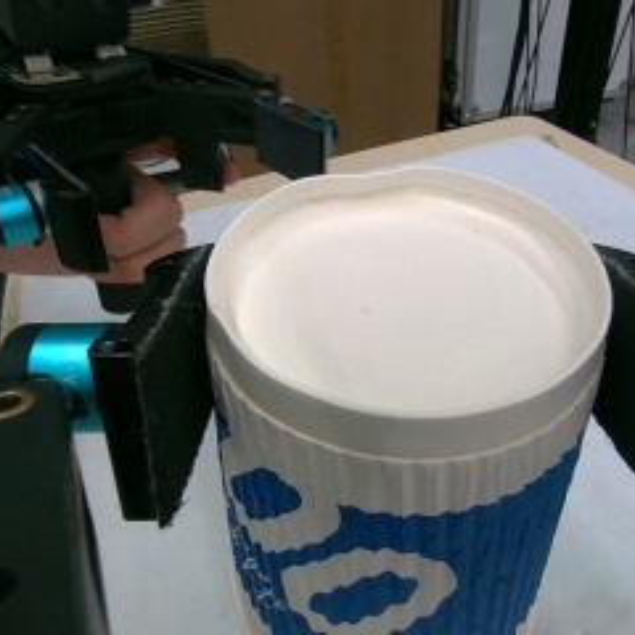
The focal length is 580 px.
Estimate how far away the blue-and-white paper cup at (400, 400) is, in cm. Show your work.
True size ~ 5.5 cm
Edge pixels: (218, 400), (591, 400)
Size in the image = 591 - 218 = 373 px
Depth = focal length * true size / size in the image = 580 * 5.5 / 373 = 8.6 cm
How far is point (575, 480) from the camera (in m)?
0.28
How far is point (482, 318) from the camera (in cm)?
8.8
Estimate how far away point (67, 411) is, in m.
0.07
